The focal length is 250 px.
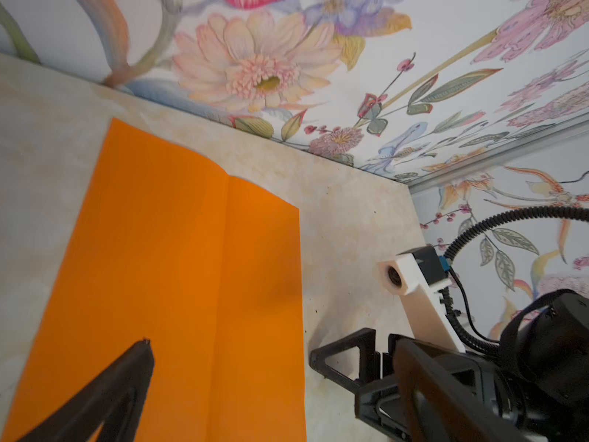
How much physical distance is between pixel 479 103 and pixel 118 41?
44.7 centimetres

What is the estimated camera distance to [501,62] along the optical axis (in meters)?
0.291

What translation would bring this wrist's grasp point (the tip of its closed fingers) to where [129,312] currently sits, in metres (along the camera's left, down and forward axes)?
(0.097, 0.006, 0.054)

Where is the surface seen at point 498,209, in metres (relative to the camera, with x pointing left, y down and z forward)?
(-0.503, -0.028, 0.659)

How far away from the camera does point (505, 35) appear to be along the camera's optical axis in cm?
25.0

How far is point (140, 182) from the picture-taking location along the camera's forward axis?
17.5 cm

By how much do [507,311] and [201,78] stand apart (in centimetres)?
81.0

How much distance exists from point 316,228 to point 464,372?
19.3cm

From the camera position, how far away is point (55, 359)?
119 millimetres

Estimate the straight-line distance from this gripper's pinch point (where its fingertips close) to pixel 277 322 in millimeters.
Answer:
147

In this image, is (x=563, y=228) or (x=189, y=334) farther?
(x=563, y=228)

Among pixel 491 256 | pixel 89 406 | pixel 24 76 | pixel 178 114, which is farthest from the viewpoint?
pixel 491 256

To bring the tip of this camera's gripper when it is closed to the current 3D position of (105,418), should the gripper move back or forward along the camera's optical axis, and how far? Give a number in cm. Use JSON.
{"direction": "back", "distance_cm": 2.8}

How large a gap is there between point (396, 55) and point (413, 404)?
0.832ft

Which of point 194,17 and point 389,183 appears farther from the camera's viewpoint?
point 389,183

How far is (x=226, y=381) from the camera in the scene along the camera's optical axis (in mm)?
185

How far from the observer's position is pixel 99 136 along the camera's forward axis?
0.162 meters

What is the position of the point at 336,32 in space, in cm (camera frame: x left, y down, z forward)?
(-3.1, -13.6, 19.0)

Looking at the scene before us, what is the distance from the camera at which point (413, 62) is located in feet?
0.818

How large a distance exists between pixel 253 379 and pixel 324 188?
9.87 inches

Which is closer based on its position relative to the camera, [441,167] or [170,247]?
[170,247]

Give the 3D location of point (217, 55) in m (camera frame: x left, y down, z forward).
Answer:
(0.059, -0.117, 0.180)

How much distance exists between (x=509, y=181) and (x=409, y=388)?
0.745 meters

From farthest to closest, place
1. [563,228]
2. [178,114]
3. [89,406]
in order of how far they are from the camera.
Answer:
[563,228] > [178,114] > [89,406]

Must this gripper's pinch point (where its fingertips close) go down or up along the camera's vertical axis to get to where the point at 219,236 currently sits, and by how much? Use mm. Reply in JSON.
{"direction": "up", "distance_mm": 36}

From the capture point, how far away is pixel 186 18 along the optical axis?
149 millimetres

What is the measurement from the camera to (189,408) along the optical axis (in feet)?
0.530
